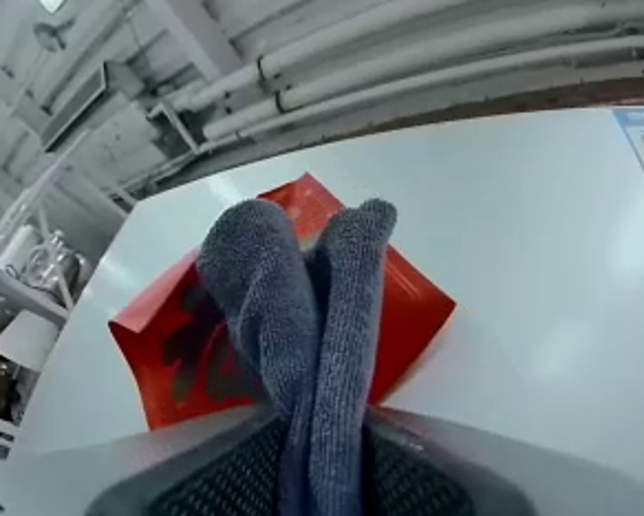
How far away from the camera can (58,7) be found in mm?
1021

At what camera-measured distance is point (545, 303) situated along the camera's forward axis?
116mm

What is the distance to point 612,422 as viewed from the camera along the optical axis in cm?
8.4

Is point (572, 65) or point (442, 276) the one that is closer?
point (442, 276)

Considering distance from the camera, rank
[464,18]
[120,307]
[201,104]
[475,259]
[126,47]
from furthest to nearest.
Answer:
[126,47], [201,104], [464,18], [120,307], [475,259]

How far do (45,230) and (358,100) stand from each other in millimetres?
1166

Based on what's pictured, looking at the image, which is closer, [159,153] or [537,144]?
[537,144]

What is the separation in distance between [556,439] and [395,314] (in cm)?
7.3

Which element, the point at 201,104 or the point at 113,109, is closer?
the point at 201,104

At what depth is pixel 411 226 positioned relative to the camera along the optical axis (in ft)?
0.538

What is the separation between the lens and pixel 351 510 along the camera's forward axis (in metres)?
0.083

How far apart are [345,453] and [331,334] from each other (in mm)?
34

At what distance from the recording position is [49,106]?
83.68 inches

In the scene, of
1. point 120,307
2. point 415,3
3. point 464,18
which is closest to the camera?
point 120,307

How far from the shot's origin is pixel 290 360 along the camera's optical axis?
0.323 ft

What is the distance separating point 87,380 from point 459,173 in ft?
0.967

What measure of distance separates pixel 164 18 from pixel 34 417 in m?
1.634

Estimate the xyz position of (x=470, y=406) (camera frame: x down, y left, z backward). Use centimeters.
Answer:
(5.3, -5.3, -10.9)

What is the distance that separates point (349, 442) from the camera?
0.282 ft

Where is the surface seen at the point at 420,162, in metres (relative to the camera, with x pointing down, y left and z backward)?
(-0.055, -0.057, -0.185)

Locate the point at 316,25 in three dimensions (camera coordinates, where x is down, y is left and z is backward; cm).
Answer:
(-107.0, 2.5, -134.3)

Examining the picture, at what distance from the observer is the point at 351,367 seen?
94 millimetres
